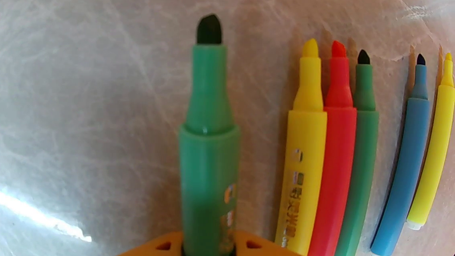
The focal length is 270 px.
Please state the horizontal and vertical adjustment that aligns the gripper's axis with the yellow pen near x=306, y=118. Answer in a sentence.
Go 3.4 cm right and 3.9 cm up.
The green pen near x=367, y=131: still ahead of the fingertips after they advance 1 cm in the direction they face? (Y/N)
Y
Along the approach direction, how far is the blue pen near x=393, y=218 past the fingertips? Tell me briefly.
About 0.7 cm, forward only.
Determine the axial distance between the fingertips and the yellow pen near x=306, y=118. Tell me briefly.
1.7 cm from the fingertips.
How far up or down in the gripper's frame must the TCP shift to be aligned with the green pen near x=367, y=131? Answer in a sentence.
Move the gripper 2.9 cm up.
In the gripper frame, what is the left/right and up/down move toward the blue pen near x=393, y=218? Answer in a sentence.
Move 10.4 cm right and 2.2 cm down.
